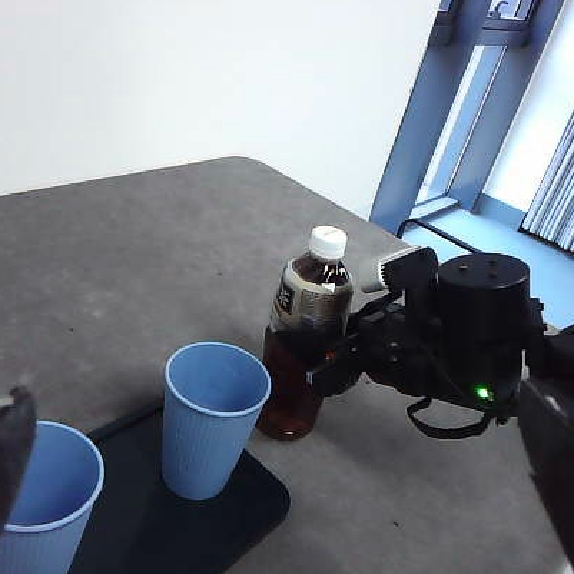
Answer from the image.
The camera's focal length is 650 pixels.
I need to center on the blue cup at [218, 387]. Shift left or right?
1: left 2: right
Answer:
1
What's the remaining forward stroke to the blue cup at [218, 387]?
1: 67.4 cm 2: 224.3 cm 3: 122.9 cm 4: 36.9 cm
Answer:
4
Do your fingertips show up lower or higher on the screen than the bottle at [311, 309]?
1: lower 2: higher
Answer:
1
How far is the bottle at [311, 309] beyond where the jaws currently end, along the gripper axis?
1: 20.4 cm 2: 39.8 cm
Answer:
2
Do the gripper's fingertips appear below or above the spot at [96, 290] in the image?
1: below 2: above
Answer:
1
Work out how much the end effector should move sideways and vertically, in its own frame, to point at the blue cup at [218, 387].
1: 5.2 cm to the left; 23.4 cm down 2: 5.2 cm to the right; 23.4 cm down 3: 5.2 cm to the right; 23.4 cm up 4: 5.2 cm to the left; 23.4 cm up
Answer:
1
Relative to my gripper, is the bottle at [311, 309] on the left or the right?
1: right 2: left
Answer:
1
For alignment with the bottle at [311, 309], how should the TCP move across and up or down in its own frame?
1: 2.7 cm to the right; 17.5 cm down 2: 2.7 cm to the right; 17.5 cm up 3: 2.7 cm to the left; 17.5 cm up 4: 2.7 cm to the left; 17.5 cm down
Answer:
1
